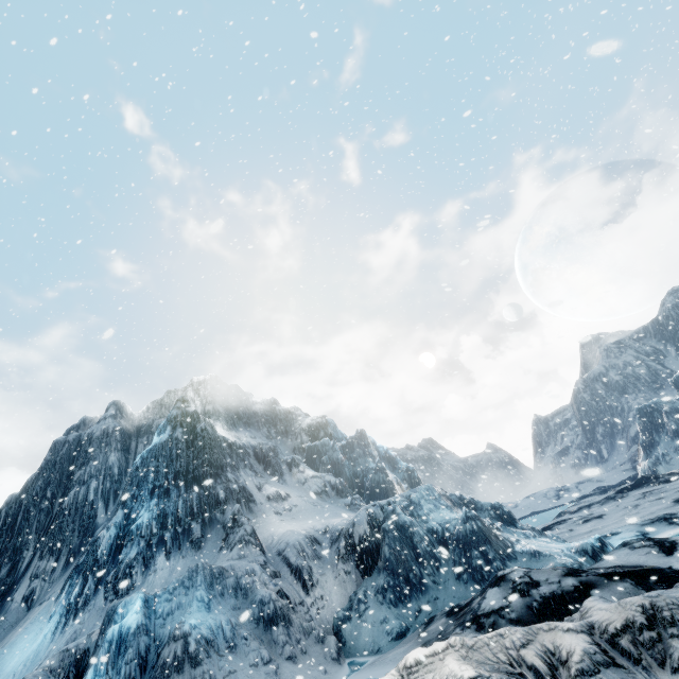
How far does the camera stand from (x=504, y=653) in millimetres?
5207

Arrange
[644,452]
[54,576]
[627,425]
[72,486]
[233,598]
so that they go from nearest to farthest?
[233,598], [54,576], [72,486], [644,452], [627,425]

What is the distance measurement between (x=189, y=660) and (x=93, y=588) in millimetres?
14057

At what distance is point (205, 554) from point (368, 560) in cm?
1063

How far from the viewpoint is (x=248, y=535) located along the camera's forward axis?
720 inches

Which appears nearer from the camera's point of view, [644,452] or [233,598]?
[233,598]

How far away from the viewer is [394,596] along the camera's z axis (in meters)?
14.6

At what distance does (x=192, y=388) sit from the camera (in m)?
44.4

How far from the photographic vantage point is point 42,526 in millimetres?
28438

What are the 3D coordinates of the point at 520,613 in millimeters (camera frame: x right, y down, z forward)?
(5220, 7914, 9797)

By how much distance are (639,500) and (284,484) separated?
2838cm

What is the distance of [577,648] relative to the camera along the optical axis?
4.73 metres

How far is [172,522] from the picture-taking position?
2238 centimetres

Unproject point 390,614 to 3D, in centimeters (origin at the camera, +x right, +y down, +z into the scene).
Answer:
(211, 1126, 1389)

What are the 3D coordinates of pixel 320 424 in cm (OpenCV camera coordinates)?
(-228, 1049, 4169)

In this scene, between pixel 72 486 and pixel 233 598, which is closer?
pixel 233 598

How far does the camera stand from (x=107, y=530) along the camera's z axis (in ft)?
74.2

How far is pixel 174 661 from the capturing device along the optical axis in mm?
10461

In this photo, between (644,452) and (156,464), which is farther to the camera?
(644,452)

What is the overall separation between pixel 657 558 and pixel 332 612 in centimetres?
1214

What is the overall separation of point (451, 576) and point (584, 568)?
5078mm

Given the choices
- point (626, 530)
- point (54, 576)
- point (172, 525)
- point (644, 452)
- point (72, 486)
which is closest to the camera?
point (626, 530)

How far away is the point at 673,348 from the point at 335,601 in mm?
96359
